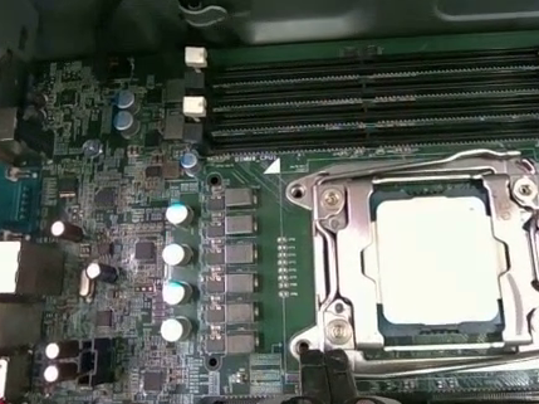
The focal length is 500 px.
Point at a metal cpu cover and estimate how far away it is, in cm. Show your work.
Pixel: (436, 258)
Opposite edges: (428, 161), (443, 370)
Size in the image = √((443 − 428)² + (370 − 161)²) = 210 px
Physical size ≈ 7.4 cm
Depth = focal length × physical size / size in the image = 500 × 7.4 / 210 = 17.6 cm
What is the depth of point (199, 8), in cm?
18.4
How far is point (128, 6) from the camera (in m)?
0.18
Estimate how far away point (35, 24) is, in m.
0.17
